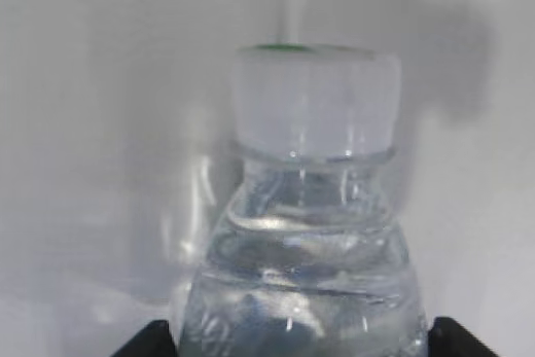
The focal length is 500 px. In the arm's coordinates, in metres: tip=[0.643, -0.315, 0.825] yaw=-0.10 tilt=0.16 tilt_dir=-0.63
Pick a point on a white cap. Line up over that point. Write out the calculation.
White cap: at (319, 102)
Where the gripper would land: (285, 275)
Gap right in the image ~ 0.009 m
Gap up in the image ~ 0.048 m
Image right, in the arm's axes = (cos(yaw), sin(yaw)) = (cos(-0.10), sin(-0.10)) = (0.995, -0.100)
Image up, in the arm's axes = (-sin(yaw), cos(yaw)) = (0.100, 0.995)
Move = gap right * image right + gap up * image up = 0.009 * (0.995, -0.100) + 0.048 * (0.100, 0.995) = (0.014, 0.047) m
New position = tip + move = (0.643, -0.315) + (0.014, 0.047) = (0.657, -0.268) m
Length of the move = sqrt(0.014**2 + 0.047**2) = 0.049 m
Lined up before the move (within 0.02 m)? 0.049 >= 0.02, so no
